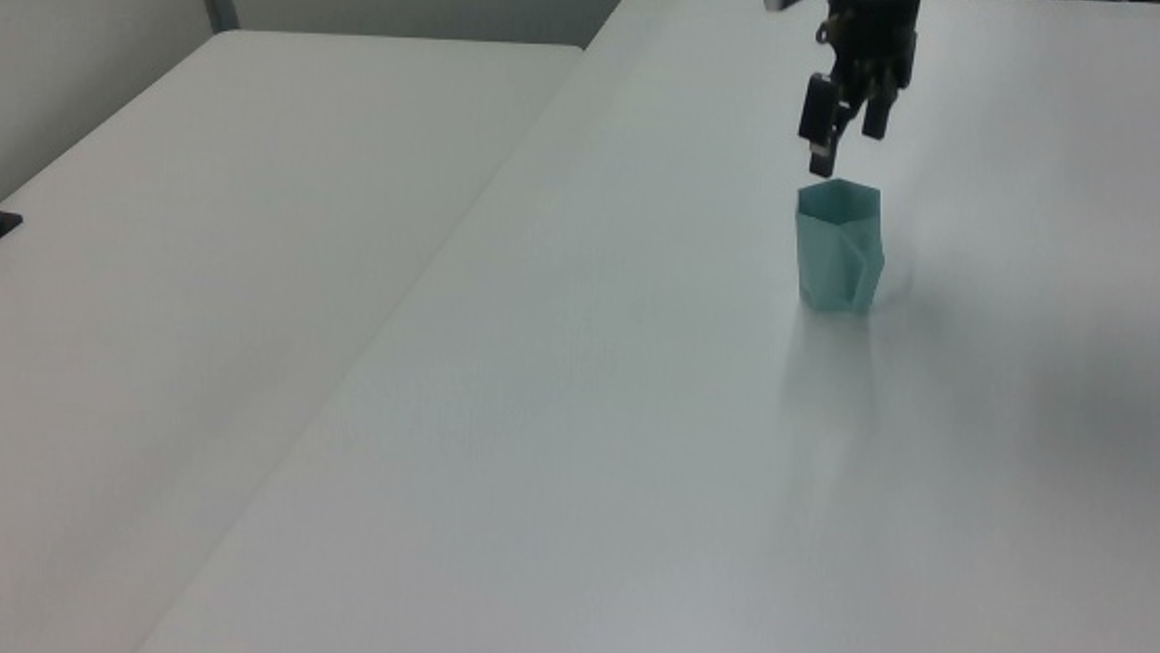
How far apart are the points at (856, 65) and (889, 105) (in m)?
0.104
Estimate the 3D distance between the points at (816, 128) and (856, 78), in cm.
5.4
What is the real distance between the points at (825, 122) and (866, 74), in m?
0.061
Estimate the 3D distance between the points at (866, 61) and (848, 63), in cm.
2.2
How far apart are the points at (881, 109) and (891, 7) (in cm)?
14.7
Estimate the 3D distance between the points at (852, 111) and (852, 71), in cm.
3.6
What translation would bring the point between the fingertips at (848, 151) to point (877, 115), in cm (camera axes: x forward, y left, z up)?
1.3, -3.0, 3.5
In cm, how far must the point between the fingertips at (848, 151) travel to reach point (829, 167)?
5.1
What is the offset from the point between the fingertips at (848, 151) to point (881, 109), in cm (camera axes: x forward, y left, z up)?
0.6, -3.3, 4.0
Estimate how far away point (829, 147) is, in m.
1.128
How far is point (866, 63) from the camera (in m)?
1.103
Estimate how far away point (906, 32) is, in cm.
107.5
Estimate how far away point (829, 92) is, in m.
1.079
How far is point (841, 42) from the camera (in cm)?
108.6
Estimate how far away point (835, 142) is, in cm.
112.4
